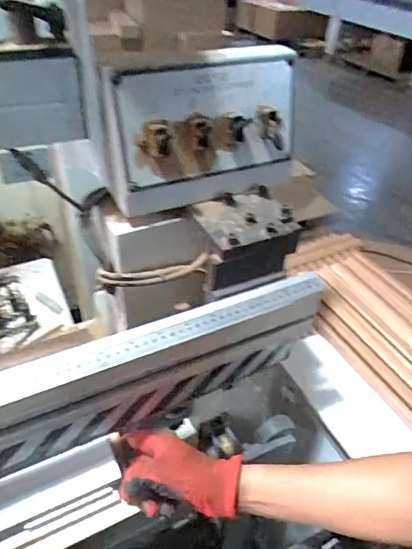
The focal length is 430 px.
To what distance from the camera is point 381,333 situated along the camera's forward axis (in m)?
0.826

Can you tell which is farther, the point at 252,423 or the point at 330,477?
the point at 252,423

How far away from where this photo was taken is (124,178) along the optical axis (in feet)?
1.517

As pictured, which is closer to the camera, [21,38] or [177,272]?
[21,38]

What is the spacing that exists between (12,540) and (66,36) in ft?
1.748

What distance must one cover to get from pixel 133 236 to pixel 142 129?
0.415ft

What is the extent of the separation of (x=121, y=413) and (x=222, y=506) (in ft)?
0.484

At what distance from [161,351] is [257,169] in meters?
0.250

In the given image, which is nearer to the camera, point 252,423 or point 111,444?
point 111,444

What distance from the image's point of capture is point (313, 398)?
29.35 inches

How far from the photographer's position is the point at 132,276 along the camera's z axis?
526 millimetres

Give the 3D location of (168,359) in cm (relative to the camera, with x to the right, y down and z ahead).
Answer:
(-4.1, 9.2, 45.9)

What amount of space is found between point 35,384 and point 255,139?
0.352 metres

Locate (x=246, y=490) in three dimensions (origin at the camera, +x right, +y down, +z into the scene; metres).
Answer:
(0.043, 0.228, 0.449)

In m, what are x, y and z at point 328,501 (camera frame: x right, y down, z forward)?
(0.124, 0.230, 0.431)

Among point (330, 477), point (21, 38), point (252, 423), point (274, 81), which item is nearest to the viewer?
point (21, 38)

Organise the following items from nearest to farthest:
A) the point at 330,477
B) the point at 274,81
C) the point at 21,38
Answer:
the point at 21,38
the point at 330,477
the point at 274,81

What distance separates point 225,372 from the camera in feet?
1.748

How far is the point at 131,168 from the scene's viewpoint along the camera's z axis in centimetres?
45.7

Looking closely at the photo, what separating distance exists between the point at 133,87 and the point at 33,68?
0.297ft

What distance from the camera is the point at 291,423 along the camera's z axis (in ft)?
2.046

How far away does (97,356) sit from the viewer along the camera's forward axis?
42.1 cm

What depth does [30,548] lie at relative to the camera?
1.562 feet
